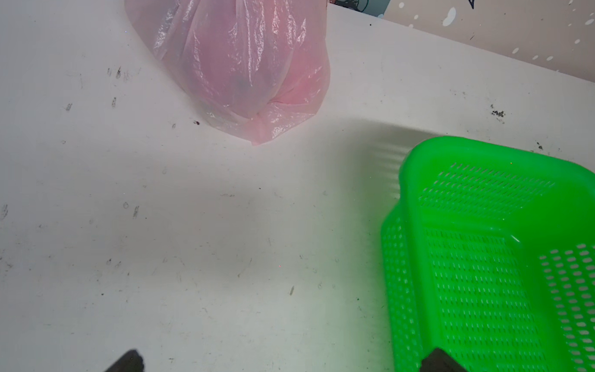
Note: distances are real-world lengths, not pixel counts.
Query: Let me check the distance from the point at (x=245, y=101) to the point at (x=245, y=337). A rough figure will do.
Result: 20 centimeters
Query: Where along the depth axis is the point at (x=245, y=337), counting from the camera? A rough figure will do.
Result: 24 centimeters
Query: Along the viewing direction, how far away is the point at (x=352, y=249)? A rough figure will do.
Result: 31 centimeters
